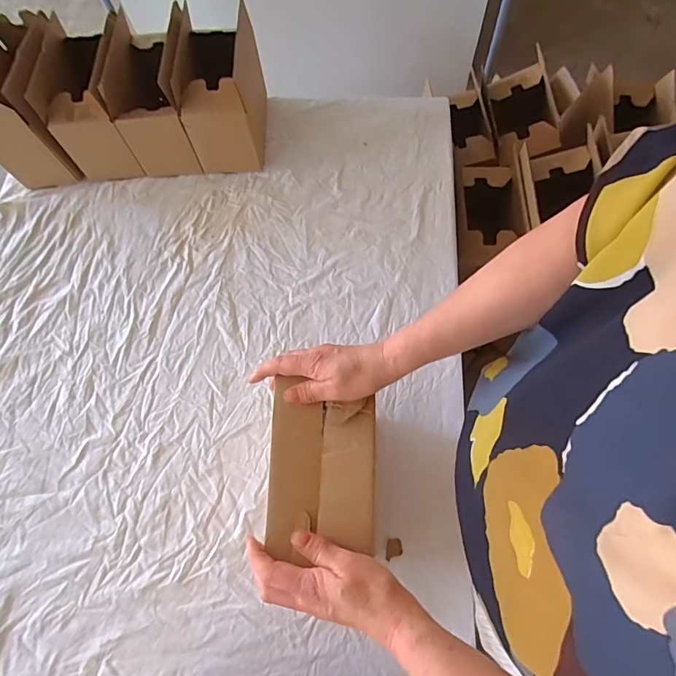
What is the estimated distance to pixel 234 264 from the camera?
2.524ft

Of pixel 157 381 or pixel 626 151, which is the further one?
pixel 157 381

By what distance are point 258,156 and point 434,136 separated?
1.077 feet

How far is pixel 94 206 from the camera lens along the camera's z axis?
0.834m

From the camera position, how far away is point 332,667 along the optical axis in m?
0.545

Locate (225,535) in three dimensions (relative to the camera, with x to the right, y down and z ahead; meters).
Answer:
(-0.149, 0.263, 0.608)

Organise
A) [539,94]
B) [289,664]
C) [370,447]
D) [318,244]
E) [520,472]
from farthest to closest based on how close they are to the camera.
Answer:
1. [539,94]
2. [318,244]
3. [289,664]
4. [370,447]
5. [520,472]

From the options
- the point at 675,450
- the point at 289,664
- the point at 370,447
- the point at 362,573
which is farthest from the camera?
the point at 289,664

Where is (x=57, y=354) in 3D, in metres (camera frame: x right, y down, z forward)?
(-0.444, 0.026, 0.727)

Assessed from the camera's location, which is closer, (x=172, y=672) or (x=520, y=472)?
(x=520, y=472)

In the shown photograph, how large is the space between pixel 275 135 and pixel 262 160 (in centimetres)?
8.3

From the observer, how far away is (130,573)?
59.8cm

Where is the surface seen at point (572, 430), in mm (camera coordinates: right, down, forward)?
(141, 56, 272)

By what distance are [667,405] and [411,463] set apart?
47.7 cm

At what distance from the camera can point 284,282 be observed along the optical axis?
29.50 inches

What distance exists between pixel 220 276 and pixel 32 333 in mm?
315

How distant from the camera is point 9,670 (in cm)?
56.5

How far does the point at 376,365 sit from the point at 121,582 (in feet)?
1.503

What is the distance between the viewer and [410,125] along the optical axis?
844 mm

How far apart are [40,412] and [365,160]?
68.1 centimetres

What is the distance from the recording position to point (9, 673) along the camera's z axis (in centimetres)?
56.4

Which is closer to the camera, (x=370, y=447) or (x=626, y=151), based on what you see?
(x=626, y=151)

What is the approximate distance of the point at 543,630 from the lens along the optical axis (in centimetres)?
27.0
